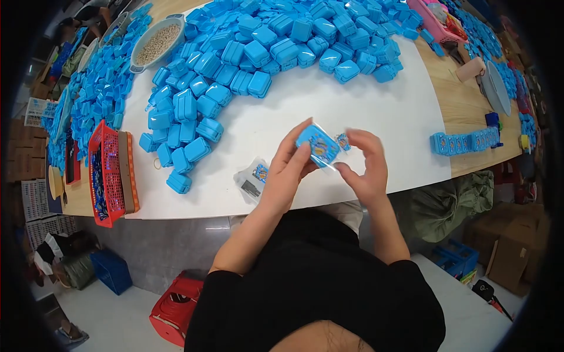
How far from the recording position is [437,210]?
59.8cm

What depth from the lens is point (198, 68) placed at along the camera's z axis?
34.1 centimetres

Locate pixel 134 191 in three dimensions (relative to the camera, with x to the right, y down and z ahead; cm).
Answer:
(-45.8, 5.3, 42.5)

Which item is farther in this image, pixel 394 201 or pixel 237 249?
pixel 394 201

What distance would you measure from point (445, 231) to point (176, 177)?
1.154 metres

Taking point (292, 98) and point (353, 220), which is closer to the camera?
point (292, 98)

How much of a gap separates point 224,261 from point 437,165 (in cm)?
60.6

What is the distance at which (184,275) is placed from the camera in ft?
3.742

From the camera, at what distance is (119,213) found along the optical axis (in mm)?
349

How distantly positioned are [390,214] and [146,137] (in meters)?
0.608

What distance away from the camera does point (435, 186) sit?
1.978 feet

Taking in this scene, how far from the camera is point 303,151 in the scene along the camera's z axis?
9.78 inches

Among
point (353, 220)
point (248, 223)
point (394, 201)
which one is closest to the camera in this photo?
point (248, 223)

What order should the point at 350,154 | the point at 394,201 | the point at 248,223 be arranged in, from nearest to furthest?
the point at 248,223, the point at 350,154, the point at 394,201

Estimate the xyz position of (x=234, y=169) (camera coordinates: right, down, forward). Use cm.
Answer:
(-11.2, -1.4, 42.1)

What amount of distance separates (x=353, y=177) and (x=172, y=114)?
424mm

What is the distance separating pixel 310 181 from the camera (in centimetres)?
39.9

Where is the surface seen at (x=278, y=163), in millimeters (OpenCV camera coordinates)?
(-4, -17, 267)

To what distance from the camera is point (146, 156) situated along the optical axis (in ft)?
1.442

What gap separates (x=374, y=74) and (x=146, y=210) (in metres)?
0.774

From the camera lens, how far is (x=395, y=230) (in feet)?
0.926

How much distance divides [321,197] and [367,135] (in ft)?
0.661
